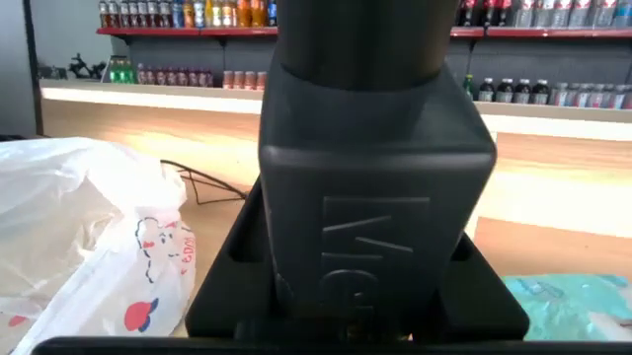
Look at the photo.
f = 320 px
**Which has the larger distance to the camera, the spot at pixel x=510, y=23 or the spot at pixel x=185, y=301?**
the spot at pixel x=510, y=23

**Could you check if the spot at pixel x=106, y=313 is closer to the camera than 4 inches?**
no

**Which is nearer to us in this shot, the black bottle located at x=375, y=187 or the spot at pixel x=128, y=53?**
the black bottle located at x=375, y=187

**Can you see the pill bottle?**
no

